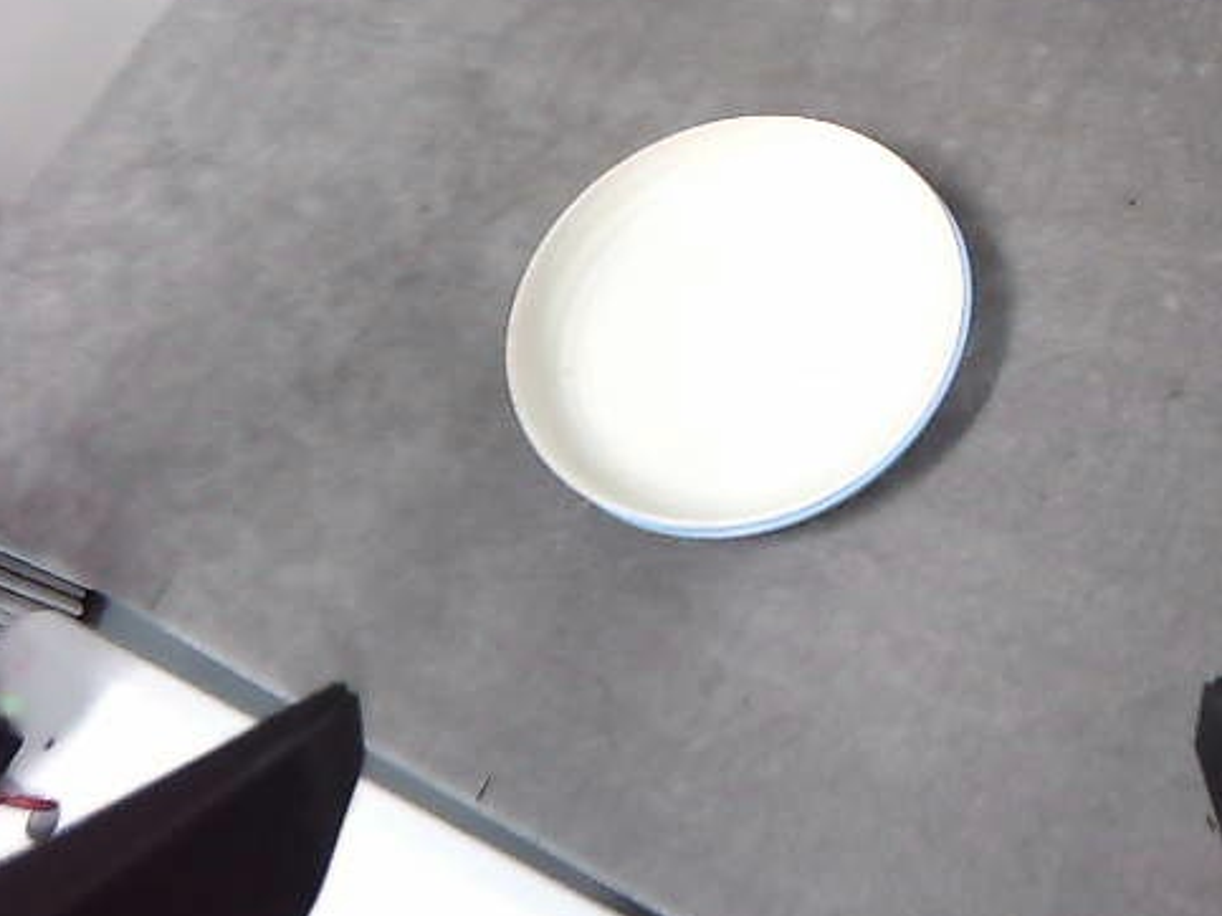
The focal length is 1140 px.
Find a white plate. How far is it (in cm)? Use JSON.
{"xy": [740, 327], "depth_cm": 50.4}
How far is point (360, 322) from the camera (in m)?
0.60
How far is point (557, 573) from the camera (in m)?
0.49
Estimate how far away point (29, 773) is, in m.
0.53
